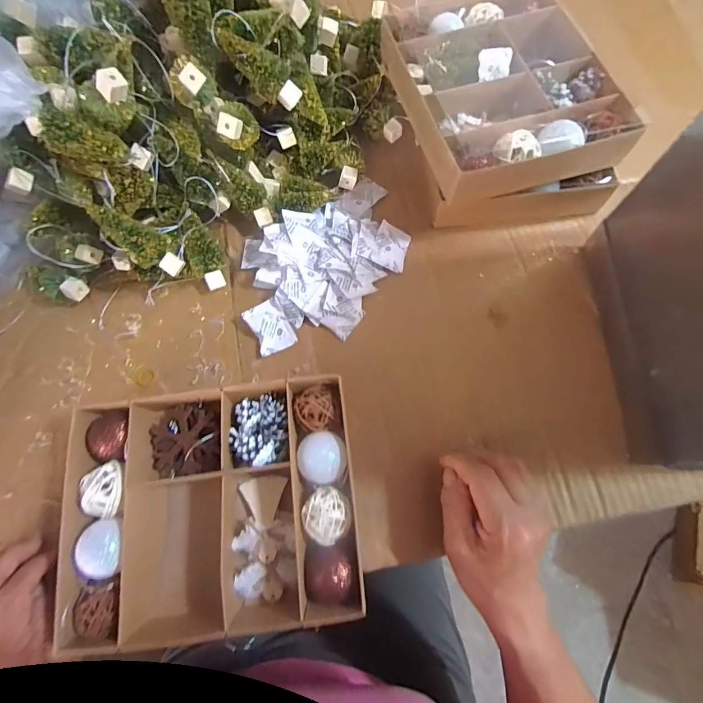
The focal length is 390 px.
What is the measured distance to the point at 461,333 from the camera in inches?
13.71

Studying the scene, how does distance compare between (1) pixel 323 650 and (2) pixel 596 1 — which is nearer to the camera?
(1) pixel 323 650

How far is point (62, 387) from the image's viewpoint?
35.3 centimetres

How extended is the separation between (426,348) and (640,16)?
0.534m

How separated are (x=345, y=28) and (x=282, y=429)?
41.8cm

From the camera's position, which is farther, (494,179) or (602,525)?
(602,525)

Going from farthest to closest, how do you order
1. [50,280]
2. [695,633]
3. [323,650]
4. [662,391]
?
[695,633] > [323,650] > [50,280] > [662,391]

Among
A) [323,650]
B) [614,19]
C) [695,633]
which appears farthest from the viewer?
[695,633]

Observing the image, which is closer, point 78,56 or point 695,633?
point 78,56

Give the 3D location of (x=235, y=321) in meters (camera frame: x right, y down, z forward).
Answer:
(-0.111, -0.029, 0.371)

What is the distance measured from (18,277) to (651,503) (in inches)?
24.20

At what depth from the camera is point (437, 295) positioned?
14.27 inches

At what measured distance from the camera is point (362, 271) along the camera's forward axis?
14.03 inches

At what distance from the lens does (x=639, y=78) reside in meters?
0.470

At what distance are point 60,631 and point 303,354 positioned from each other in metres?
0.258

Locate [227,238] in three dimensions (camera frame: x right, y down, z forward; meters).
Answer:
(-0.126, -0.115, 0.396)

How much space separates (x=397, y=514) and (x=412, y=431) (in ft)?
0.215

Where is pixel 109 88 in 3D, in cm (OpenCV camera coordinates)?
(-17.6, -19.1, 28.2)

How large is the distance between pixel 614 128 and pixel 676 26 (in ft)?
1.051

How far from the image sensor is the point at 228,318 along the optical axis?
37.0 cm

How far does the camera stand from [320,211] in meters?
0.395

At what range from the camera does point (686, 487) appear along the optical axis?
30.2 centimetres

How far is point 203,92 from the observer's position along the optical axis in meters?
0.315
